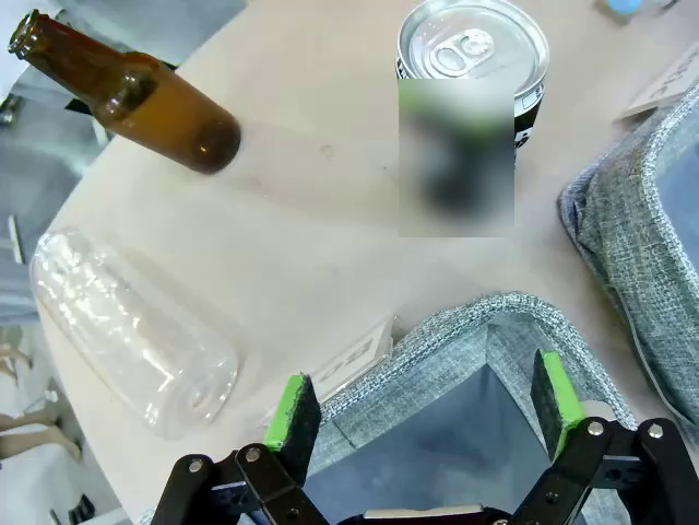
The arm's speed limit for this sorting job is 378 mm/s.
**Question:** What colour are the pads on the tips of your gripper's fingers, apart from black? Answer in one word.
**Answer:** Green

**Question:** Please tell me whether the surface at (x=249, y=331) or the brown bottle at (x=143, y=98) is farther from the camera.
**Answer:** the surface at (x=249, y=331)

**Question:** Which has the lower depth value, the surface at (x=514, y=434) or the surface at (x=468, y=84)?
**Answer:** the surface at (x=468, y=84)

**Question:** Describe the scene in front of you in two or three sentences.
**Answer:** A pale tabletop holds a glass bottle lying on its side, a clear empty plastic bottle or container, and a metal can with a pull tab, part of the view being blurred out. Two fabric baskets sit at the bottom and right, with small label cards beside them. A robot gripper reaches in from the bottom edge, and part of the floor shows at the left.

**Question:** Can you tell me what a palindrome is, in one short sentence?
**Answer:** A palindrome is a word or phrase that reads the same forwards and backwards.

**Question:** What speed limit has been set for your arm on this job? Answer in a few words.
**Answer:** 378 mm/s

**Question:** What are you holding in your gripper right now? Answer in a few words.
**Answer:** Nothing, the gripper is open.

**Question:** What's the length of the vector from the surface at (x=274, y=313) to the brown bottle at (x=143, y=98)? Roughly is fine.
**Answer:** 166 mm

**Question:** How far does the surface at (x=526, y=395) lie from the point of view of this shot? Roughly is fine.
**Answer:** 208 mm

